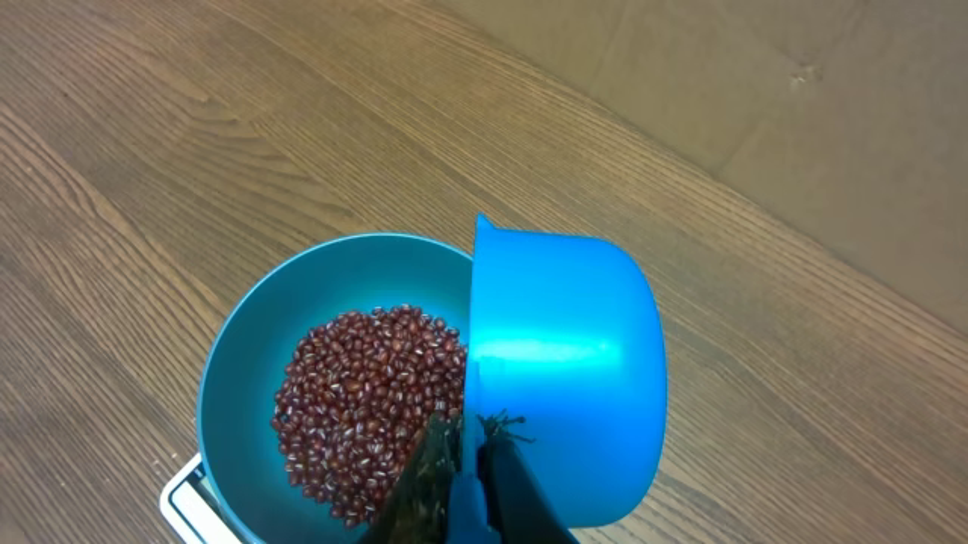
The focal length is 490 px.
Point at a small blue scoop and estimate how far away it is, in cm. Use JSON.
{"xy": [566, 357], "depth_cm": 10.4}
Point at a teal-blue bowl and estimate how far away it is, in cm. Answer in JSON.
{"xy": [360, 272], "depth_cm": 29.6}
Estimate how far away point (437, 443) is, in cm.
7.9
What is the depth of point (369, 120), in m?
0.45
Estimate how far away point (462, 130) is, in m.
0.45
